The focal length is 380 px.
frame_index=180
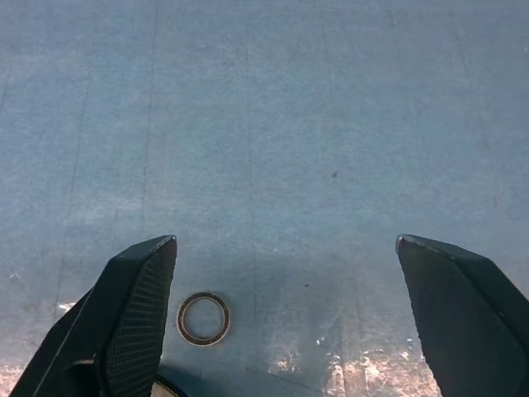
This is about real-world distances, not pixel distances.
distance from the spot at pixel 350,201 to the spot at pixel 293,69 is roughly 80 millimeters
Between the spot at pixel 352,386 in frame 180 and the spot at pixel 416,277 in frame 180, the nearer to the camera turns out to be the spot at pixel 416,277 in frame 180.
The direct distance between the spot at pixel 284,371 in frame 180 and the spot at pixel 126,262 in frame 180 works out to 99 millimeters.
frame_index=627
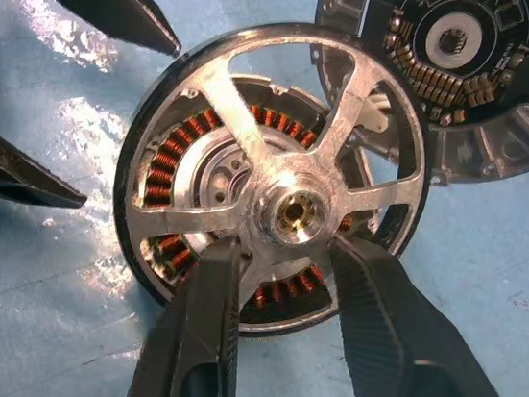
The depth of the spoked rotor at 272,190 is 90 millimeters.
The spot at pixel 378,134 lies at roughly 139 millimeters from the camera.
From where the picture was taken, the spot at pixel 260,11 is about 210 millimeters away.
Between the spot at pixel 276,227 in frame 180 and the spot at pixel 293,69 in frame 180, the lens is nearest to the spot at pixel 276,227 in frame 180.
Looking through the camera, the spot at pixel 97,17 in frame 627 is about 133 millimeters away.
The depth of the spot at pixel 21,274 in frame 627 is 131 millimeters.
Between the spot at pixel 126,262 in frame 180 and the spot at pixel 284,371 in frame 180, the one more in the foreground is the spot at pixel 126,262 in frame 180.
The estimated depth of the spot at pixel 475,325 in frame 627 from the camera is 203 millimeters.
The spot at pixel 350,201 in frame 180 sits 184 millimeters from the camera.
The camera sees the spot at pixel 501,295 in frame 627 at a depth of 214 millimeters.
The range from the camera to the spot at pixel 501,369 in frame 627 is 201 millimeters.
